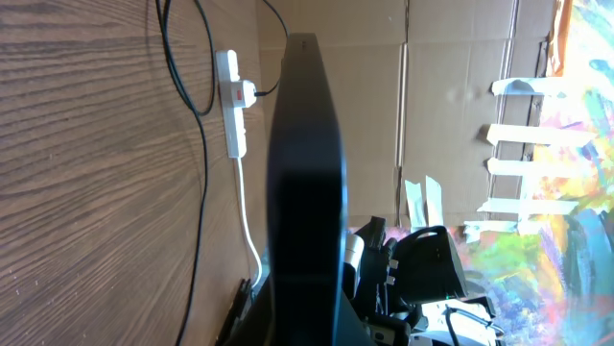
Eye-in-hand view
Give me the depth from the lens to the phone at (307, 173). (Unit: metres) 0.052
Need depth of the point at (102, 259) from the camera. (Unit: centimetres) 27.4
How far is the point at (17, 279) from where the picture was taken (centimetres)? 20.0
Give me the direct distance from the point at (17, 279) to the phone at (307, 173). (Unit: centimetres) 24.9
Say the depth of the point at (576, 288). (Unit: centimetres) 116.3
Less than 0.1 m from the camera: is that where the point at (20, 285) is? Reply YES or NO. NO
